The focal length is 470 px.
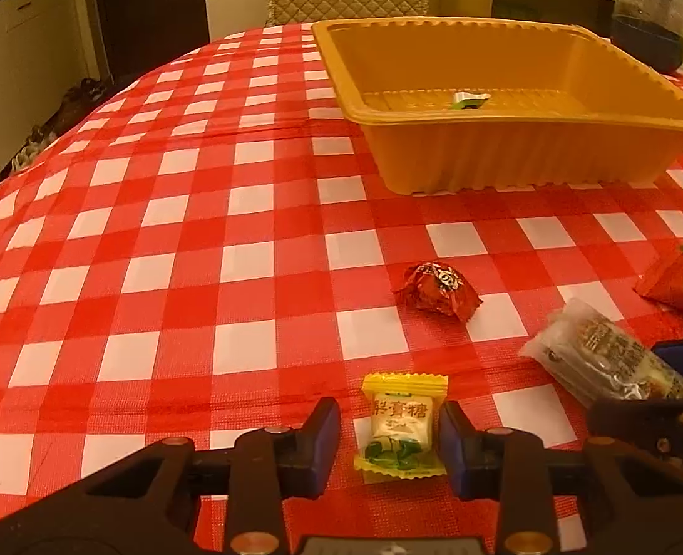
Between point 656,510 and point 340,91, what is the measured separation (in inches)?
9.11

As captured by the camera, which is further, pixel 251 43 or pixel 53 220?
pixel 251 43

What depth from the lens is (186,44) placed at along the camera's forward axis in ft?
8.888

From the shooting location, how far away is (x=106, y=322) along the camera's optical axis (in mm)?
212

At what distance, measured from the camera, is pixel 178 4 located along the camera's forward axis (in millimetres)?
2510

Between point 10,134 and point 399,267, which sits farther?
point 10,134

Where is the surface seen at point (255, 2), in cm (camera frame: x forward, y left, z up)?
(125.2, 28.7, 84.9)

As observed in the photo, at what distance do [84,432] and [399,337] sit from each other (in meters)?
0.143

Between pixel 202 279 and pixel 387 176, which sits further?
pixel 387 176

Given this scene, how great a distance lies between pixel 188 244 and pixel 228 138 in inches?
4.80

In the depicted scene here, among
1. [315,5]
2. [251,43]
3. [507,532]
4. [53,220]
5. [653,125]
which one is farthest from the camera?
[315,5]

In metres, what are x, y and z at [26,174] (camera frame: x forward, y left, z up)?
(0.334, 0.278, 0.091)

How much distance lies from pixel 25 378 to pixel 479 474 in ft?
0.688

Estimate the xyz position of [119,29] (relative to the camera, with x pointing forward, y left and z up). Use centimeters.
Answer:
(260.1, 155.5, 168.0)

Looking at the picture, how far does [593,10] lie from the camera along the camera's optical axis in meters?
1.220

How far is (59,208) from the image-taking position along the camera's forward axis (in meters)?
0.288

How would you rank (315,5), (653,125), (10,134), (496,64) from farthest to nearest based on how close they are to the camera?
(10,134)
(315,5)
(496,64)
(653,125)

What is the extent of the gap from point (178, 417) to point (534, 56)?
16.47 inches

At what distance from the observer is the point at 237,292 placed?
0.734 feet

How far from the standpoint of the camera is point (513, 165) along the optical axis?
26.3 centimetres

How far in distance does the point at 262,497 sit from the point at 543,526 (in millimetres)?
47

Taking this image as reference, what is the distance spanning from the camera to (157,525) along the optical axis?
0.201 feet

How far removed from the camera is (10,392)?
181mm
